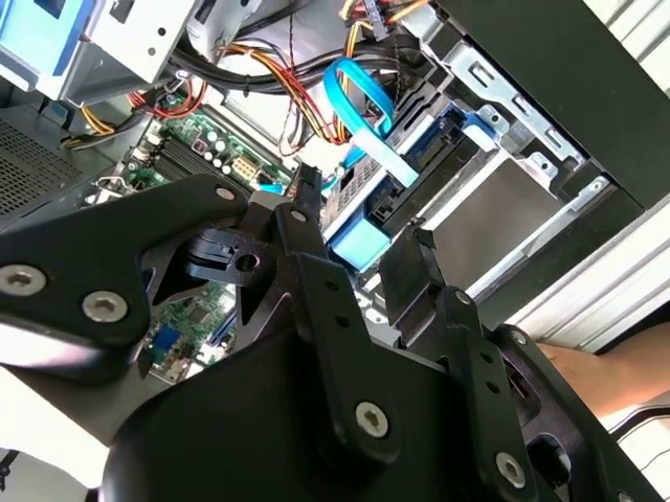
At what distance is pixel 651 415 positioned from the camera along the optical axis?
1.626 feet

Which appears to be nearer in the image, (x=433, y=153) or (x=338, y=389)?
(x=338, y=389)

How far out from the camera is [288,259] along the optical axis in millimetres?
94

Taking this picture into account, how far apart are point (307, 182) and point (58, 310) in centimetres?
9.2

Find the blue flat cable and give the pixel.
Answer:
(340, 98)

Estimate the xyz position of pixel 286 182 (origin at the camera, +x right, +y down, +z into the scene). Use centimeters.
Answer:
(-4.2, -5.9, 36.9)

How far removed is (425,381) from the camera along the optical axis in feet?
0.284

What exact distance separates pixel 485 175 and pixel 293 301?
0.163m

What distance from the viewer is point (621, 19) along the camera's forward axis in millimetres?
312

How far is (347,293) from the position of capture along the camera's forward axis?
88 mm

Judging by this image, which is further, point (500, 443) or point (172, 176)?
point (172, 176)

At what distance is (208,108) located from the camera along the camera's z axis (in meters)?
0.353

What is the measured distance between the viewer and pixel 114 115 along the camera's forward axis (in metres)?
0.358

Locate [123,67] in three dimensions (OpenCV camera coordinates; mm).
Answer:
(-125, -108, 244)

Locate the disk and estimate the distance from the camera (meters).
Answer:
(389, 199), 0.225 meters

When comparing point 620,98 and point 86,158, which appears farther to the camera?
point 86,158

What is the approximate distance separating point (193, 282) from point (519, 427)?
7.9 cm

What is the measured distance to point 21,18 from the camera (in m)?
0.176

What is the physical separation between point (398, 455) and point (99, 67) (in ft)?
0.799
